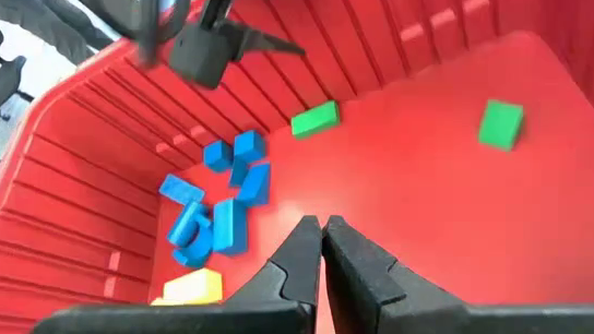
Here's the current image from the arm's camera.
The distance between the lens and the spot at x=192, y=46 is 23.9 cm.
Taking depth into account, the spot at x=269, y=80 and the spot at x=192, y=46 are 10.3 cm apart.
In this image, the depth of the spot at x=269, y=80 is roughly 33.2 cm.
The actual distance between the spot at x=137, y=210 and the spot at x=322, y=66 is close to 25.8 cm.
